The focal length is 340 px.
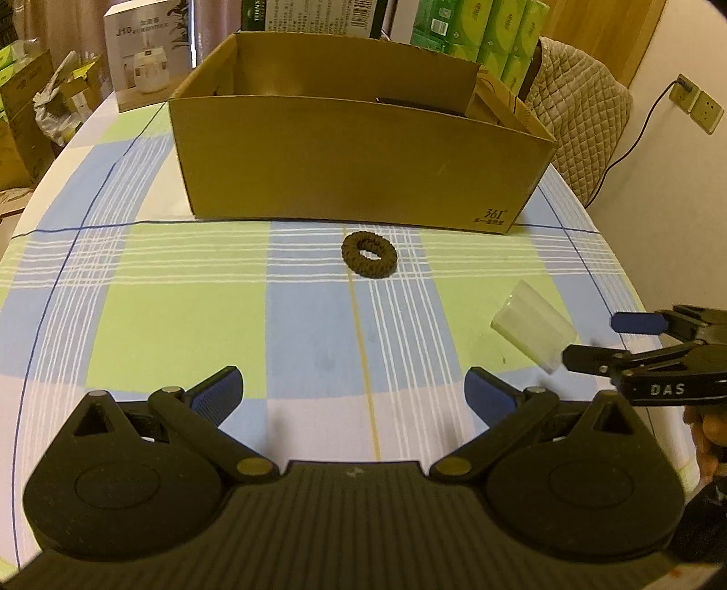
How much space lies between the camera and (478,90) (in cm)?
37.8

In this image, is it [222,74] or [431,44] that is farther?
[431,44]

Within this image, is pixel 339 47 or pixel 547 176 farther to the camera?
pixel 547 176

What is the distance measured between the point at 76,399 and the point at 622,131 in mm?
1232

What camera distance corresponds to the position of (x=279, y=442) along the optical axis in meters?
0.202

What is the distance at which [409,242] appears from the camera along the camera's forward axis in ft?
1.070

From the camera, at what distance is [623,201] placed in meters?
0.739

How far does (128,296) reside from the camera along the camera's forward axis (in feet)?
0.798

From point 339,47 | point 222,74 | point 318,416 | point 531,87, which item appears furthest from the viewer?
point 531,87

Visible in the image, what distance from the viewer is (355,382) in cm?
23.6

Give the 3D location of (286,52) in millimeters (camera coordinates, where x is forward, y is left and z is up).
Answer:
(347, 87, 297)

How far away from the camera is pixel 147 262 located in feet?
0.871

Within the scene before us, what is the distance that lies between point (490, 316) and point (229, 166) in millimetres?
263

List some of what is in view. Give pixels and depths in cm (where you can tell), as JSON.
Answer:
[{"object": "clear plastic cup", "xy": [533, 333]}, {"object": "white appliance carton", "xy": [146, 55], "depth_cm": 34.8}, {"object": "table", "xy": [158, 317], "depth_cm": 23.8}, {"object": "open cardboard box", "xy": [354, 167], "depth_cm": 27.0}, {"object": "dark brown hair tie", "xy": [369, 253]}]

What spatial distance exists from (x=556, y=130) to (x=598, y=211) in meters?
0.353

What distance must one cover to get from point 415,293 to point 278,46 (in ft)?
1.125

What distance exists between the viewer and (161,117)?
0.403 metres

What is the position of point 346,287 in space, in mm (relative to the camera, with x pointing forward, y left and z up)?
(284, 7, 0)
